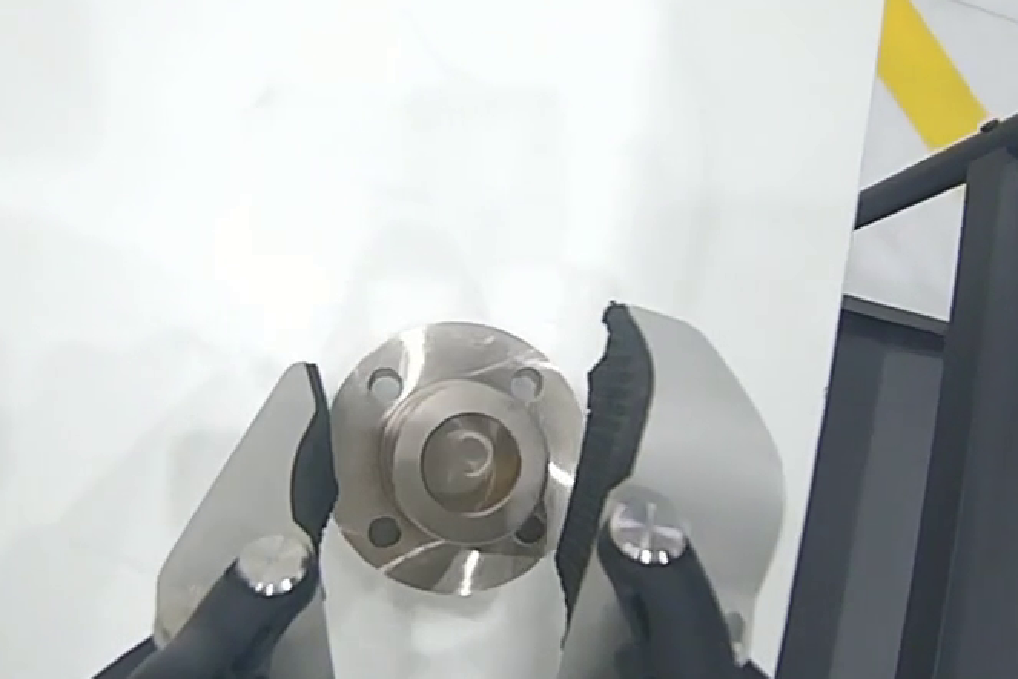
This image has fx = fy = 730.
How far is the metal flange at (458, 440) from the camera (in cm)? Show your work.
Physical span ≈ 5.0 cm
Edges: (458, 323), (458, 595)
Span in pixels = 595 - 323 = 272 px
Distance from the camera = focal length * physical span / span in pixels = 730 * 5.0 / 272 = 13.4 cm
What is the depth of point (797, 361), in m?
0.18
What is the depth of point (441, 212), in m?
0.16
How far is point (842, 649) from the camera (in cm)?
80.4
